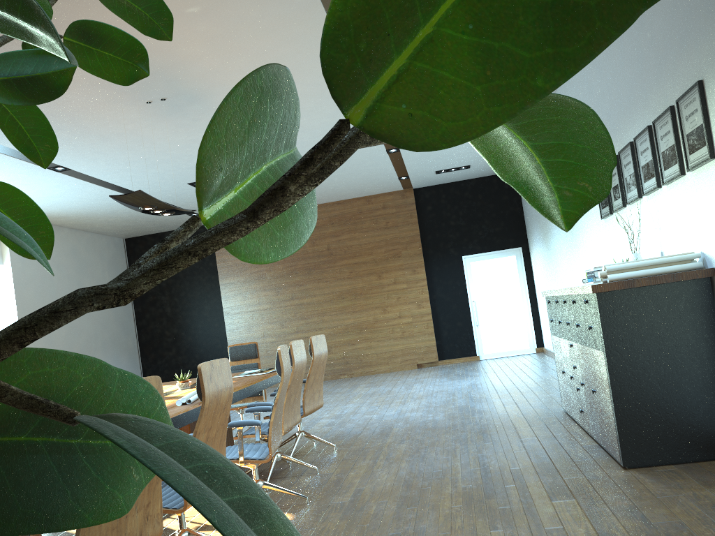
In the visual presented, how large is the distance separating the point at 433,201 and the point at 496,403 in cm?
643

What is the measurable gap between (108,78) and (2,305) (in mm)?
10379

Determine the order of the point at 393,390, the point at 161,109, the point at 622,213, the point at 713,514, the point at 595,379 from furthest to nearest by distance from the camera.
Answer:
1. the point at 393,390
2. the point at 161,109
3. the point at 622,213
4. the point at 595,379
5. the point at 713,514

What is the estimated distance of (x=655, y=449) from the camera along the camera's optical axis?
4028mm

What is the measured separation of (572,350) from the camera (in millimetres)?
5239

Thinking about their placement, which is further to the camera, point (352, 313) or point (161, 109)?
point (352, 313)

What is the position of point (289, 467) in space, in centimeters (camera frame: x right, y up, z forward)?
(-61, -152, 552)

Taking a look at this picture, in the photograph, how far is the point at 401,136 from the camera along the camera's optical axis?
1.07 feet

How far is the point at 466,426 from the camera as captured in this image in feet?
20.4

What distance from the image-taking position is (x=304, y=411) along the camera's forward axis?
227 inches

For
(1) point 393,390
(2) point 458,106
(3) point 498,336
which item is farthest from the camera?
(3) point 498,336

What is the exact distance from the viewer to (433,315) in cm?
1280

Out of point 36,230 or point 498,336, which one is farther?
point 498,336

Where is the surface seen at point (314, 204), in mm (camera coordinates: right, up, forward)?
(-34, 74, 493)

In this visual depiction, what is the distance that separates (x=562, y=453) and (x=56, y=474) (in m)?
4.77

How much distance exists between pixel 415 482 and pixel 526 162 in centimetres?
418

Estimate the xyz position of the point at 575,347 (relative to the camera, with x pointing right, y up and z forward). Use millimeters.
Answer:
(1797, -423, 5094)

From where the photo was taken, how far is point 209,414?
3.30 metres

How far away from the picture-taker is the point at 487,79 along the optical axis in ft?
1.01

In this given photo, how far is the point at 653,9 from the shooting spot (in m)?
4.32

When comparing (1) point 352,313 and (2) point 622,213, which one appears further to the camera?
(1) point 352,313

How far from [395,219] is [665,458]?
366 inches

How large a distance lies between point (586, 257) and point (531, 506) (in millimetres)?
4626
